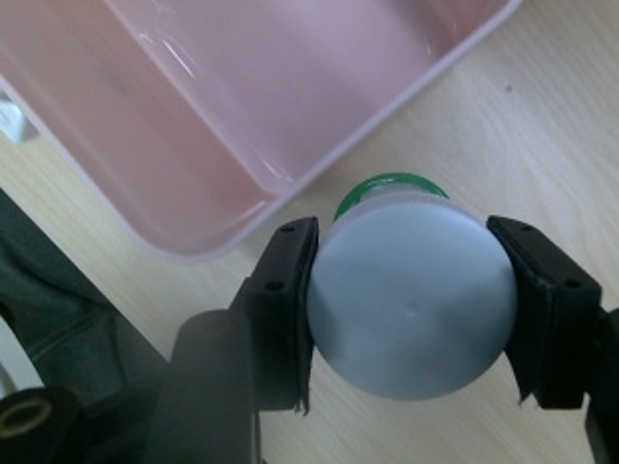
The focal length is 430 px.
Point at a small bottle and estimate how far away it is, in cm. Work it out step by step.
Pixel: (412, 287)
Edge pixels: (330, 231), (488, 365)
Size in the image = sqrt((488 - 330)^2 + (365 - 231)^2) = 207 px
Real size ≈ 4.0 cm
Distance from the camera = focal length * real size / size in the image = 430 * 4.0 / 207 = 8.3 cm
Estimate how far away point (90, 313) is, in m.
0.403
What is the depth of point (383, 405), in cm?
29.1
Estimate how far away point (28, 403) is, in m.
0.055
